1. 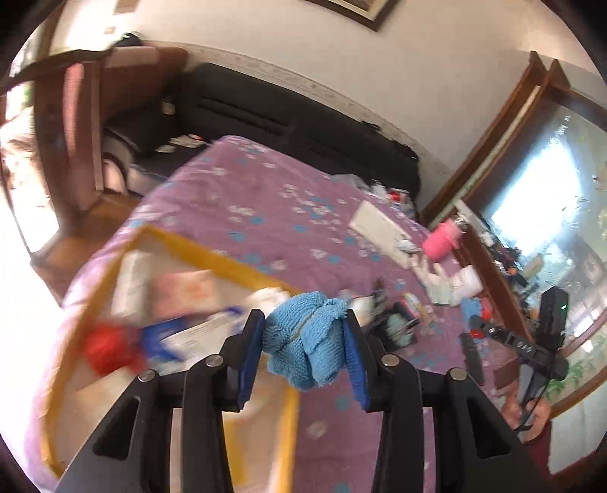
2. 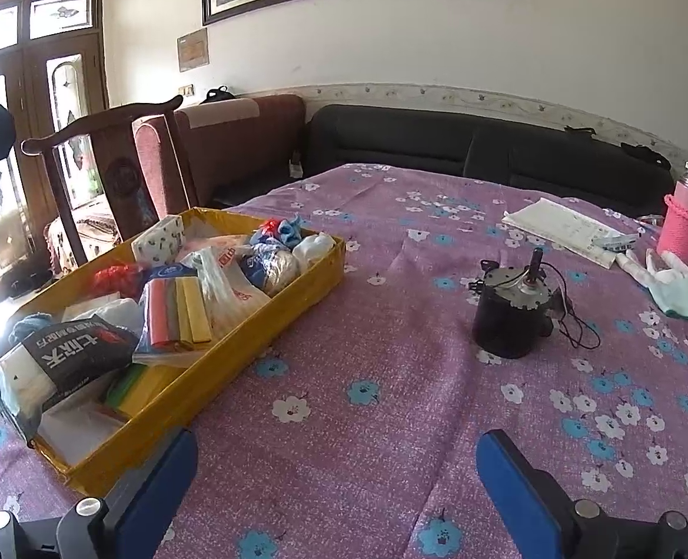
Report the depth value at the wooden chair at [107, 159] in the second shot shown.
73.6 centimeters

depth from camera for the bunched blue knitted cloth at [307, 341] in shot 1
10.9 centimeters

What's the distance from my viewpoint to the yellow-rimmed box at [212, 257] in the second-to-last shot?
27.4 centimeters

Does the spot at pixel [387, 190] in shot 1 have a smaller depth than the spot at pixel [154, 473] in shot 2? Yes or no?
No

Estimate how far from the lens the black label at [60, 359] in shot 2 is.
17.5 centimeters

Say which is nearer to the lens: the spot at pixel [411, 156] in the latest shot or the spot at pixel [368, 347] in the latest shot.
The spot at pixel [368, 347] in the latest shot

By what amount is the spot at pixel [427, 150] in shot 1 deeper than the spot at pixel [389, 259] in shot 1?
103.8 centimeters

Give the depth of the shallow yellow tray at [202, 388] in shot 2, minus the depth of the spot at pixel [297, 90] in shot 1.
-112.2 centimeters

